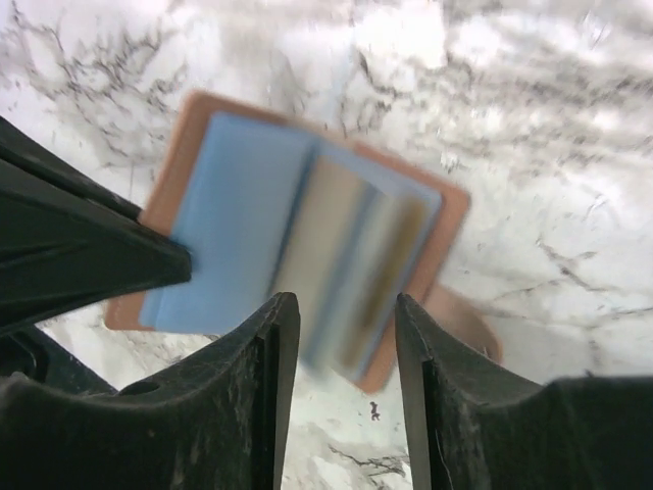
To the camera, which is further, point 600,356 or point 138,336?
point 138,336

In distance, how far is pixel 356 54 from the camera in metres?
0.198

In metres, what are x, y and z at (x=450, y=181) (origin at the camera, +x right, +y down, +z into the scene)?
(0.052, -0.027, 0.182)

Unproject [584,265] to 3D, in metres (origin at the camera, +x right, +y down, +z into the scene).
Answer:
(0.098, 0.008, 0.160)

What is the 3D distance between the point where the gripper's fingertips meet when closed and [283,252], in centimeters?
5.6

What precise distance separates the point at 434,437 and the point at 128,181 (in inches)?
9.92

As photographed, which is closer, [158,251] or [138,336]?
[158,251]

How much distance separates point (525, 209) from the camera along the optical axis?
6.62 inches

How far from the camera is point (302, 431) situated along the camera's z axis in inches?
9.24

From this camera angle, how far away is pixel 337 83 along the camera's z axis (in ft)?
0.668

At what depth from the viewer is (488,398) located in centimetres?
6.2

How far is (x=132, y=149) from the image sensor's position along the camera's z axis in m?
0.278

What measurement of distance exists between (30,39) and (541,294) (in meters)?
0.360

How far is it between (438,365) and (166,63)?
24.0 centimetres

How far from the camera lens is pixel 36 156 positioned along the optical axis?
0.152m

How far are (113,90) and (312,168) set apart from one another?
0.559ft

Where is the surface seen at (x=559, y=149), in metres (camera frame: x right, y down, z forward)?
(0.088, -0.036, 0.160)

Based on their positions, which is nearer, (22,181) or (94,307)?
(22,181)

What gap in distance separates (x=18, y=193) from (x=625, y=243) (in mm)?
201

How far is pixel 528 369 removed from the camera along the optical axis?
0.174m

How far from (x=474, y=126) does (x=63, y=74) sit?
0.272m

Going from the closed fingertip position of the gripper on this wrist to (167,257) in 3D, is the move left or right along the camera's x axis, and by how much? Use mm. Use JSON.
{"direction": "left", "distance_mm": 64}

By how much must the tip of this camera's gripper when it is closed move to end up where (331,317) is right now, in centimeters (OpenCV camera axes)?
(-0.4, 1.4, 5.8)

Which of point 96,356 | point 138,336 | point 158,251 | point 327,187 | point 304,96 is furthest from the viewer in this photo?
point 96,356

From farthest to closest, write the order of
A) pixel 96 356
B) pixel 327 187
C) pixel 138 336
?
pixel 96 356
pixel 138 336
pixel 327 187

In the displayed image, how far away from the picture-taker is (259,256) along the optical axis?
189 mm

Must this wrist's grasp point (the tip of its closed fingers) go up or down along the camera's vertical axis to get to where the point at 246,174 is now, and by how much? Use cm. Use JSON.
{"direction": "up", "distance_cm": 4.6}
